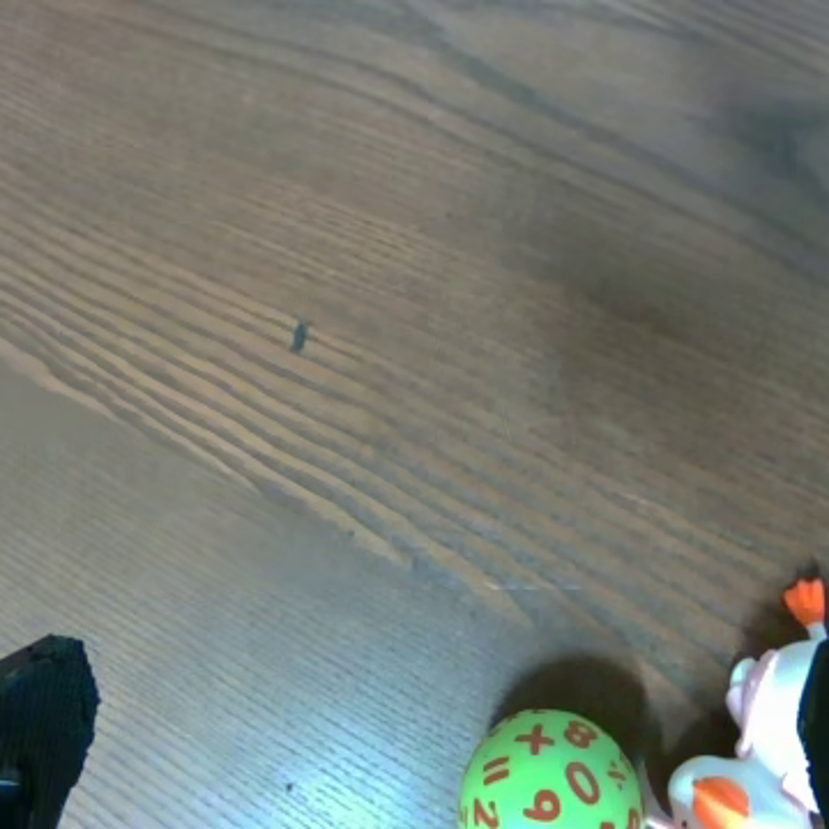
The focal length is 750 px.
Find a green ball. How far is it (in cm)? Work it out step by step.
Position in the image: (549, 774)
Endpoints: (468, 769), (634, 769)
Size in pixels = 634 - 468 = 166 px
Actual size ≈ 5.9 cm
Distance = focal length · actual size / size in pixels = 750 · 5.9 / 166 = 26.7 cm
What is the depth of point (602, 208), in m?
0.351
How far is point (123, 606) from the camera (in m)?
0.340
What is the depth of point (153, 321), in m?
0.368
